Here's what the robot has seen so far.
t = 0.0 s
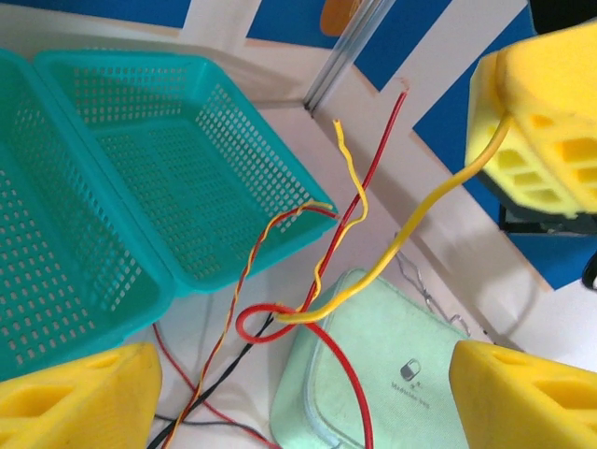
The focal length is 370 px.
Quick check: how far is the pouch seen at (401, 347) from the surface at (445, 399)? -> 77 millimetres
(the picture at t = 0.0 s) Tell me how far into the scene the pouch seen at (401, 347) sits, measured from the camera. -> 458 millimetres
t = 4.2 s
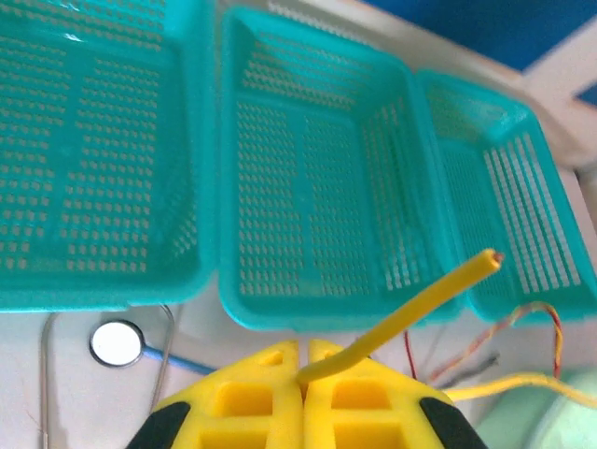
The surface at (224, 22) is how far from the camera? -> 385 millimetres
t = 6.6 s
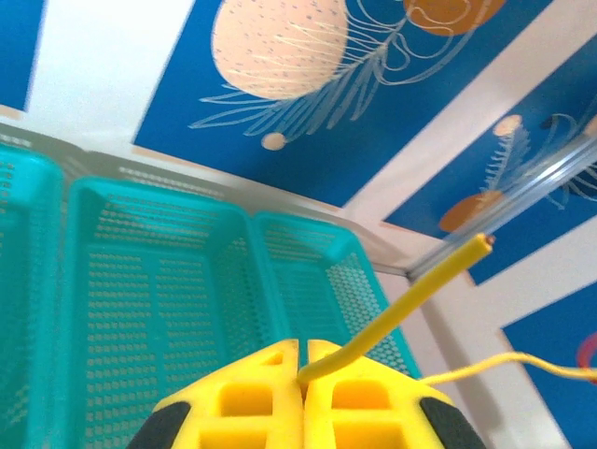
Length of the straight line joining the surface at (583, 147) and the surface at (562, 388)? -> 504 millimetres
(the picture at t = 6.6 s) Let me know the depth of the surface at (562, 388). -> 745 millimetres
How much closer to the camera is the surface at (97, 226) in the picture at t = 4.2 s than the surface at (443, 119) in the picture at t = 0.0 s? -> 379 millimetres
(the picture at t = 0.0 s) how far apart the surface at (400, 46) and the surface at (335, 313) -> 597 millimetres
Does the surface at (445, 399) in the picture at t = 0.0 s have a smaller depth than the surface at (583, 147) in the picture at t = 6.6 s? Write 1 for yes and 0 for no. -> 1
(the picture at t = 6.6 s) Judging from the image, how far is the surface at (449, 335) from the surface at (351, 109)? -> 682 millimetres
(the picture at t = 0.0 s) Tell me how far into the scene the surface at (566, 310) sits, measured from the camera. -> 672 millimetres
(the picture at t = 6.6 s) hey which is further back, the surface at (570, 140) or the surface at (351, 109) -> the surface at (570, 140)
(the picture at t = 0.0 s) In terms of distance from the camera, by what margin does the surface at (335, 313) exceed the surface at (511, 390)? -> 363 millimetres
